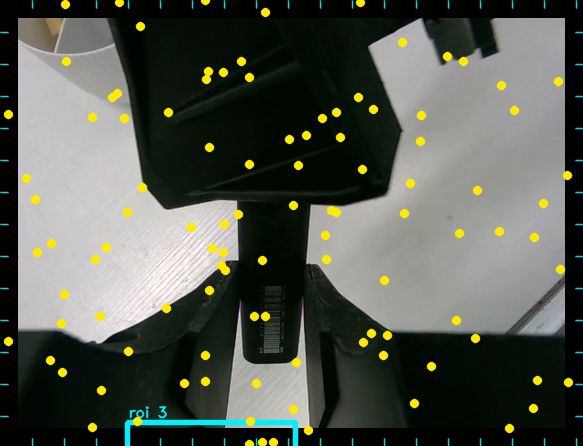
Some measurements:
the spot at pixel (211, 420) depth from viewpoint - 3.6 inches
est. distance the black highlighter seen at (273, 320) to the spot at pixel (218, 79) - 3.7 inches
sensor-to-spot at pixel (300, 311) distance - 5.7 inches
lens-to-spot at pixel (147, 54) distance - 3.0 inches
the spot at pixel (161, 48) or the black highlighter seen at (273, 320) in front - the spot at pixel (161, 48)
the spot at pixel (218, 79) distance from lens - 3.0 inches
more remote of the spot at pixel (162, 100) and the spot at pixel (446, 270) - the spot at pixel (446, 270)
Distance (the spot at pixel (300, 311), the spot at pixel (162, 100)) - 3.8 inches
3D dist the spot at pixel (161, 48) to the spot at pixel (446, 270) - 10.7 inches
